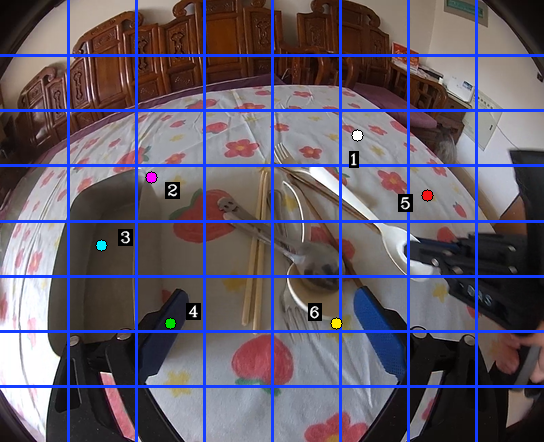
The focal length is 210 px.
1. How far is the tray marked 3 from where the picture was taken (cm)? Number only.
20.0
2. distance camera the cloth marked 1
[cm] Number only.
35.0
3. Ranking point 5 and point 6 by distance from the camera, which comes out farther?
point 5
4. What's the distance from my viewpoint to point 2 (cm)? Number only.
27.1
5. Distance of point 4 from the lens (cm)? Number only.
8.6
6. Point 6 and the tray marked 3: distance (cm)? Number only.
28.1
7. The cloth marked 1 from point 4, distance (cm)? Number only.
41.0
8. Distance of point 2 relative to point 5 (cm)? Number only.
43.0
